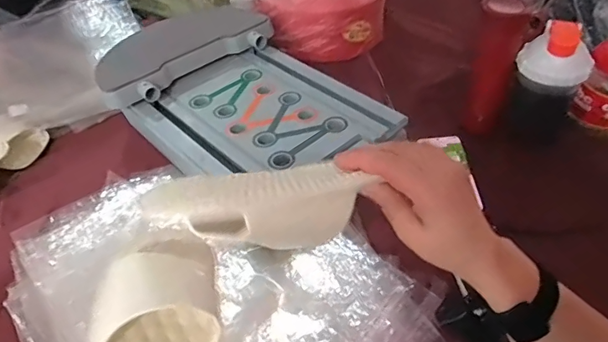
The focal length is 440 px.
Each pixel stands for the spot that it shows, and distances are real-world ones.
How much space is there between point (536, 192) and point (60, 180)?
0.840 meters

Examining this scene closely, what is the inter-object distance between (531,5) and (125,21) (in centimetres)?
99.9

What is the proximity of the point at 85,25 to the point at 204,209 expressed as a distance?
3.142ft

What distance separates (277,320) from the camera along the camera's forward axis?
1.655ft

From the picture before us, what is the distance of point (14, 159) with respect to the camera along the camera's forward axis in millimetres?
815

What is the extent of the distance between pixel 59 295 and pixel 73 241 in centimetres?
6.6

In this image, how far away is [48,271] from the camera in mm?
558

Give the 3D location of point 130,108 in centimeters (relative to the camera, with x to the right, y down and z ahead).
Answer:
(-29.8, -10.8, 77.9)

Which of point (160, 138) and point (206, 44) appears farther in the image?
point (206, 44)

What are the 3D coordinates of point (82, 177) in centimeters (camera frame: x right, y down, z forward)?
(-38.7, 1.1, 79.8)

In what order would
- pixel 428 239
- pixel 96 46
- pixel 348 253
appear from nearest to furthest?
pixel 428 239 → pixel 348 253 → pixel 96 46

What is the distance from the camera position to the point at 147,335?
40.4cm

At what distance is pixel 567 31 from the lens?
55.9cm

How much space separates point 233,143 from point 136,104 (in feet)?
0.697

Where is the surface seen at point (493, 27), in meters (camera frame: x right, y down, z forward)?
(0.260, -0.197, 0.582)

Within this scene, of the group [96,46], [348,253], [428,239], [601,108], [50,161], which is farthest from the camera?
[96,46]

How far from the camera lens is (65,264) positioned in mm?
557

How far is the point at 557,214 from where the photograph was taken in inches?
28.94

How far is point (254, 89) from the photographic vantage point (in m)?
0.786

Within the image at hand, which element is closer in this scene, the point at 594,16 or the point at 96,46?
the point at 594,16

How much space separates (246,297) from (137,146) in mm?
426

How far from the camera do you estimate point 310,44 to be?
918mm

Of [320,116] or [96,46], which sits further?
[96,46]
